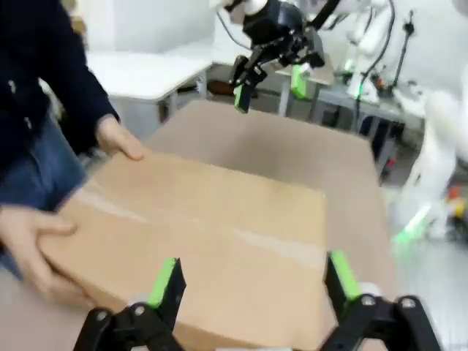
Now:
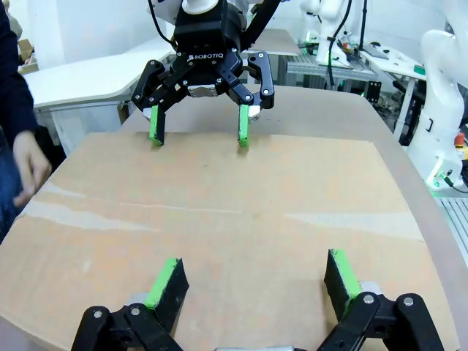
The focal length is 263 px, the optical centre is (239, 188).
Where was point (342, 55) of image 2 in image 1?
[373, 91]
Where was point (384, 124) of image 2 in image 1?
[373, 173]
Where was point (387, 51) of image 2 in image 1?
[420, 93]
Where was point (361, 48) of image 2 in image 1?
[395, 86]
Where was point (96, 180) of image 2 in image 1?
[125, 183]
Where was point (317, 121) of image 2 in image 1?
[311, 159]
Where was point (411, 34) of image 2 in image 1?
[450, 79]
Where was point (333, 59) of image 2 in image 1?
[362, 94]
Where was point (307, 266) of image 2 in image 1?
[226, 262]
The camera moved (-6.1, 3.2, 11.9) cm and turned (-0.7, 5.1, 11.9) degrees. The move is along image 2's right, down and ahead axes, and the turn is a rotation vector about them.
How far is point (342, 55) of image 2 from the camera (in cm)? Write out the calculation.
In image 1: (373, 91)
Lens distortion: too large to triangulate
Depth: about 135.2 cm
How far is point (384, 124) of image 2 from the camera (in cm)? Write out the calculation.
In image 1: (373, 173)
Lens distortion: too large to triangulate
Depth: about 54.0 cm
